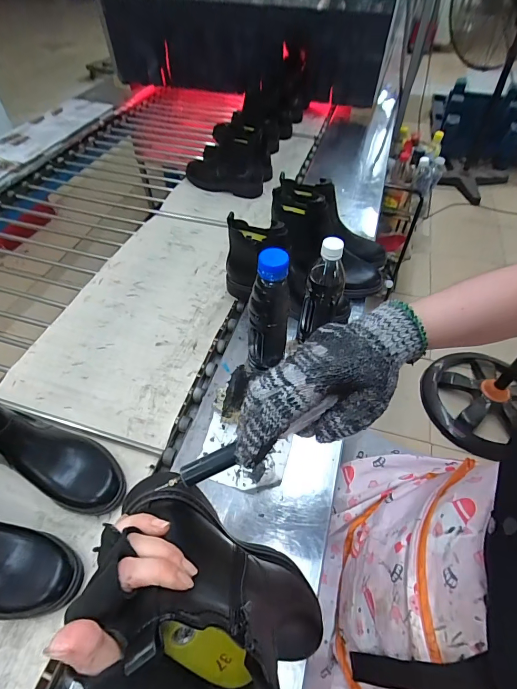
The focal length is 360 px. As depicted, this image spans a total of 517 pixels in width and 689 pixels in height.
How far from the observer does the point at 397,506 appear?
16.97 inches

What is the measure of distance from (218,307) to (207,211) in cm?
37.6

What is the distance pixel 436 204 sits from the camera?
208.2 centimetres

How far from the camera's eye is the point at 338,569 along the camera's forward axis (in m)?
0.494

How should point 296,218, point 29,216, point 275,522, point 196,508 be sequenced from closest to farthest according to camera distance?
point 196,508
point 275,522
point 296,218
point 29,216

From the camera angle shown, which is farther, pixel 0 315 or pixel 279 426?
pixel 0 315

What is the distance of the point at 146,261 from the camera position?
85.1 centimetres

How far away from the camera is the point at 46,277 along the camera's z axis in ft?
2.654

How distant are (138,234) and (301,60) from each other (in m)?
1.085

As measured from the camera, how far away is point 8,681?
393 millimetres

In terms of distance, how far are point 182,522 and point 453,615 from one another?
0.781ft

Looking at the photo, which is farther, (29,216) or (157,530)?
(29,216)

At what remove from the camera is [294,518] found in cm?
48.1

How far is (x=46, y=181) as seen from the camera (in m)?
1.103

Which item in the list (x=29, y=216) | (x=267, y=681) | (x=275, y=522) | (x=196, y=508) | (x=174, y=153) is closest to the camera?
(x=267, y=681)

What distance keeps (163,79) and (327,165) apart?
2.933ft

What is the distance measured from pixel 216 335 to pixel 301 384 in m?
0.452

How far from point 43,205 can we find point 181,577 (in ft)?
3.630

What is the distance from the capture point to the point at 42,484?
477 mm

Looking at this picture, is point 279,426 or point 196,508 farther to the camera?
point 196,508

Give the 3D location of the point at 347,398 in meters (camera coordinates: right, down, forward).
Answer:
(0.068, 0.041, 0.277)

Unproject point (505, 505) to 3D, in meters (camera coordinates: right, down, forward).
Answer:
(0.162, 0.106, 0.237)

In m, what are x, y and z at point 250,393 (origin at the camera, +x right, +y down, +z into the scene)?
(-0.007, 0.041, 0.303)
